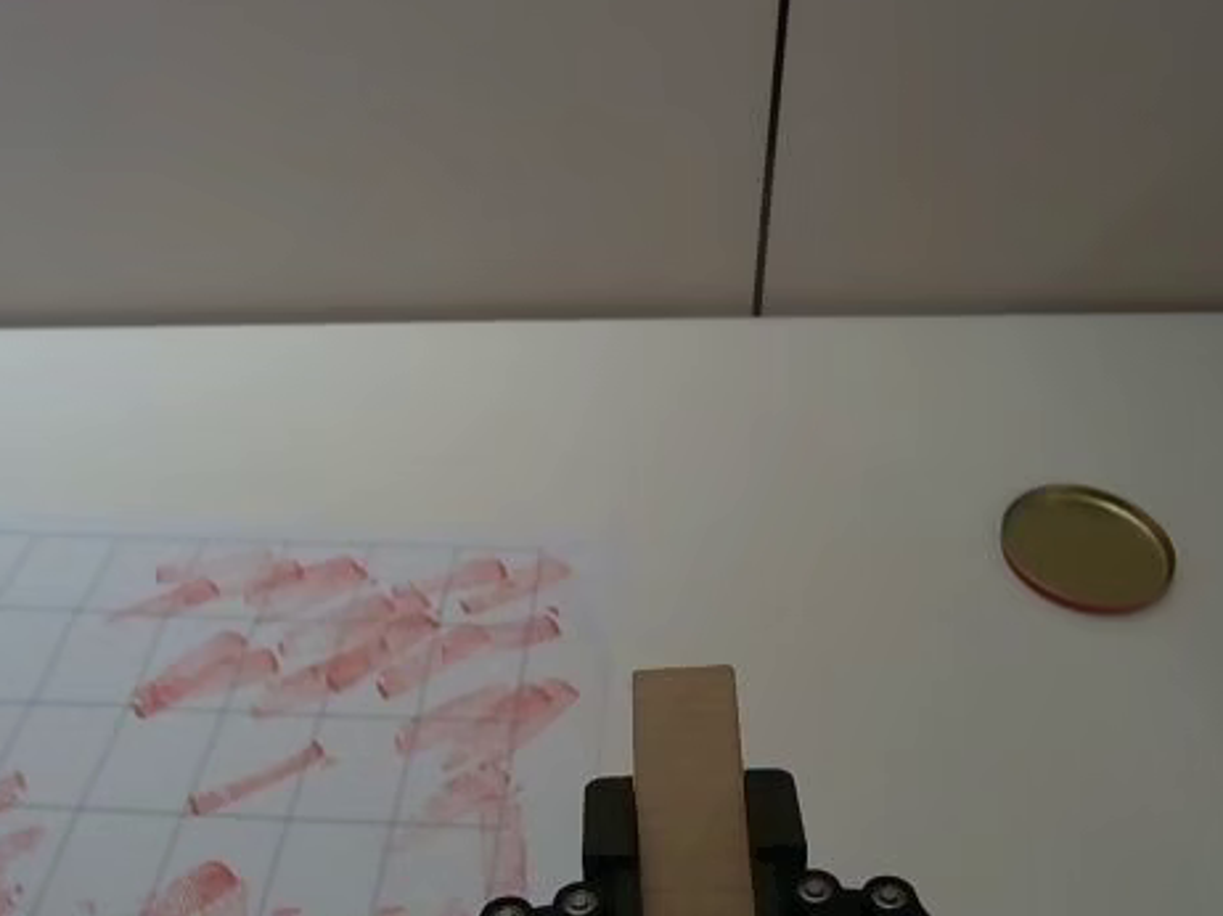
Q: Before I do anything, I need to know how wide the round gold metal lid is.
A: 65 mm
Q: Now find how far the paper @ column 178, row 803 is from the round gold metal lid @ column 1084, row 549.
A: 333 mm
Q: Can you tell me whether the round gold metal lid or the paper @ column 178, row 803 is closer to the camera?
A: the paper
